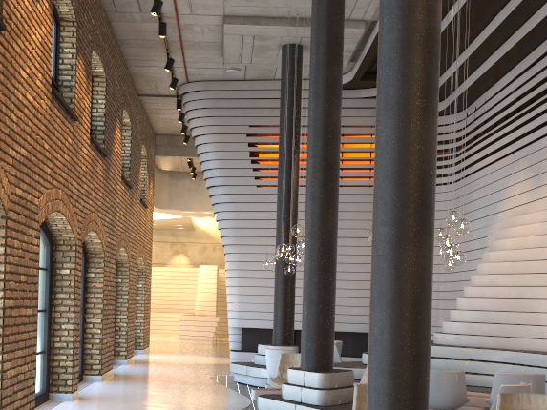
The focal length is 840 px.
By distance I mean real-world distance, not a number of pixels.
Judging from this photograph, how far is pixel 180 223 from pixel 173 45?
66.8 ft

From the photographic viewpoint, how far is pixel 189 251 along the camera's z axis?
38624mm

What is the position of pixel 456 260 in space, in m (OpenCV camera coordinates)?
(1.97, 0.61, 9.18)

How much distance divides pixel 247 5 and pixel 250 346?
7.92 m

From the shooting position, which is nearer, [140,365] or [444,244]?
[444,244]

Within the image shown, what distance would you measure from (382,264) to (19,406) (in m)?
5.04

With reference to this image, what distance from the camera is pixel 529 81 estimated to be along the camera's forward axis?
45.1ft

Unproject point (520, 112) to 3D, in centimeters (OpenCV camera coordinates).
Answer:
(382, -140, 1353)

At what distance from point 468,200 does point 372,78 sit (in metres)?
3.26

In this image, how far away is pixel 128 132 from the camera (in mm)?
18294

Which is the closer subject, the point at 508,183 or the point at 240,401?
the point at 240,401

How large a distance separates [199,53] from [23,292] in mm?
8751

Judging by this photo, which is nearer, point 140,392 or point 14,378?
point 14,378

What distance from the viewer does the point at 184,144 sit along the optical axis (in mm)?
24261

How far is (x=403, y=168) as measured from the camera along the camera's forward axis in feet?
16.7

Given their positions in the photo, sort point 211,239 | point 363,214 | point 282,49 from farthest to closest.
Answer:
1. point 211,239
2. point 363,214
3. point 282,49

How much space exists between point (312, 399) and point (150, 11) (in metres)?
6.91

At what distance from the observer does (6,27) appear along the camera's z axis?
7697mm

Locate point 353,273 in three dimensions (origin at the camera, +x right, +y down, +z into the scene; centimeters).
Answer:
(167, 144, 1769)

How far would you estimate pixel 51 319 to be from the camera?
11492 mm

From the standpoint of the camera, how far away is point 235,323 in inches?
717

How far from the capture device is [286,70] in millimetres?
13920

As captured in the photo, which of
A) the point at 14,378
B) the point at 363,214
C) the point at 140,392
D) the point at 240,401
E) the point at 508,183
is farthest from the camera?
the point at 363,214
